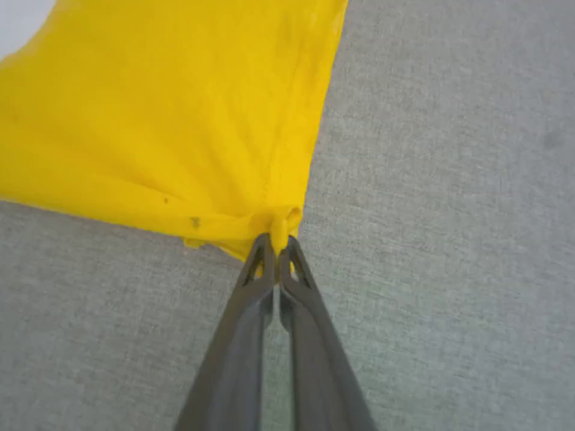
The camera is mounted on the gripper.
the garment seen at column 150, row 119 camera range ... 12 cm
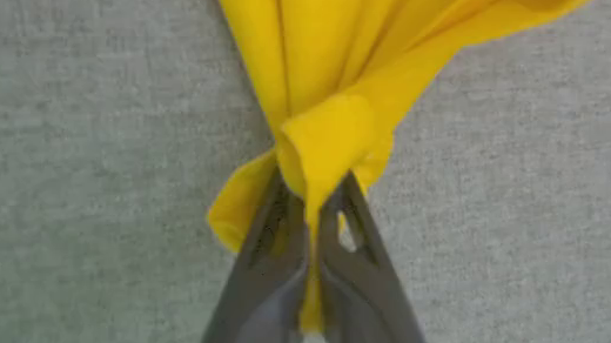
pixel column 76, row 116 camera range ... 12 cm
